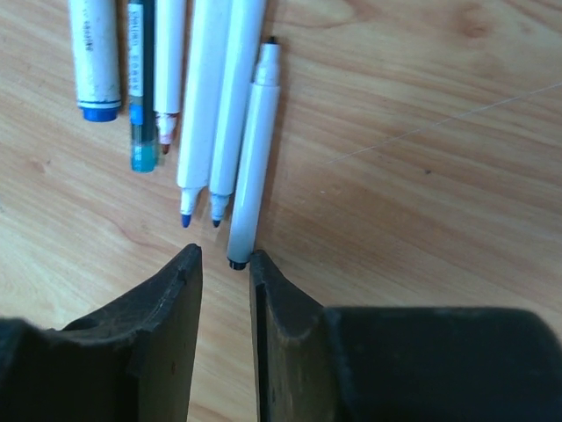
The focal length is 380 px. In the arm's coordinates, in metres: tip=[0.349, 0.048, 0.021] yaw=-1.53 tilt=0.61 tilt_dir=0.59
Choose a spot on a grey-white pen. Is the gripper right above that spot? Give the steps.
Grey-white pen: at (255, 158)
Where the gripper would land: (225, 253)
Offset right in the image ~ 0.013 m
Offset up in the image ~ 0.041 m
Image right, in the arm's axes = (cos(yaw), sin(yaw)) = (cos(-1.53), sin(-1.53)) = (0.041, -0.999)
Image up, in the arm's axes = (-sin(yaw), cos(yaw)) = (0.999, 0.041)
Move = offset right * image right + offset up * image up = 0.013 * (0.041, -0.999) + 0.041 * (0.999, 0.041) = (0.041, -0.011) m
Target = tip + move = (0.349, 0.048) + (0.041, -0.011) = (0.390, 0.037) m
Length of the move = sqrt(0.041**2 + (-0.011)**2) = 0.042 m
Lined up (within 0.02 m)? 0.042 >= 0.02, so no
